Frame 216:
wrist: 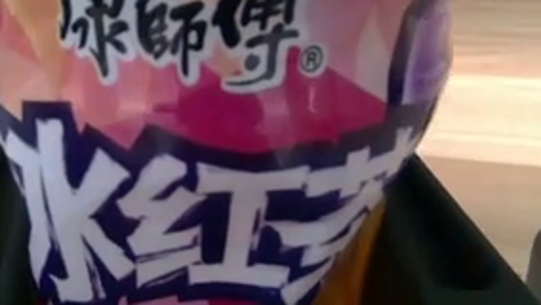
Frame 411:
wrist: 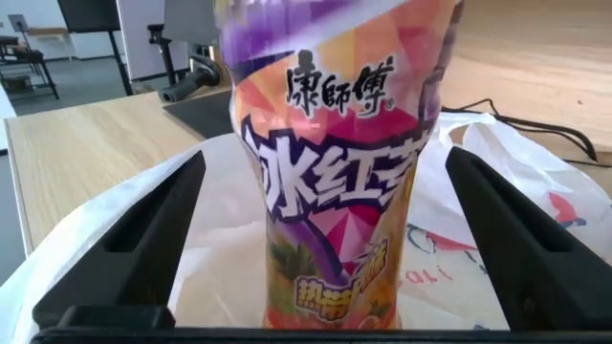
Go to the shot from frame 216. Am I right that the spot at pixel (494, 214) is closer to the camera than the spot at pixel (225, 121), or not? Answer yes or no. No
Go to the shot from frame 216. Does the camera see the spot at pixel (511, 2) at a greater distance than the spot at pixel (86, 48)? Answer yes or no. Yes
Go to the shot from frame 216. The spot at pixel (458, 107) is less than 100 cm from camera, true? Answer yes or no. Yes
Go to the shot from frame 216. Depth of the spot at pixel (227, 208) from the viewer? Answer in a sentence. The camera depth at the spot at pixel (227, 208) is 7.0 cm.
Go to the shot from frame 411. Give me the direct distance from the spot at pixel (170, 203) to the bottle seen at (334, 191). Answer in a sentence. The distance separating the spot at pixel (170, 203) and the bottle seen at (334, 191) is roughly 4.9 cm.
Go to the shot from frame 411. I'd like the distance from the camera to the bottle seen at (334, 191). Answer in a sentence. The camera depth at the bottle seen at (334, 191) is 7.6 cm.
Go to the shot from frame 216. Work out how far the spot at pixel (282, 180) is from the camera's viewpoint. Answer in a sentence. The spot at pixel (282, 180) is at a depth of 7.0 cm.
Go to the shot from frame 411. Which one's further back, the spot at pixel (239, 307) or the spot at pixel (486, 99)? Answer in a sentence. Between the spot at pixel (486, 99) and the spot at pixel (239, 307), the one that lies farther from the camera is the spot at pixel (486, 99).
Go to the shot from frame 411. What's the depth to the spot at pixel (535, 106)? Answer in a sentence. From the lens, the spot at pixel (535, 106) is about 39.3 cm away.
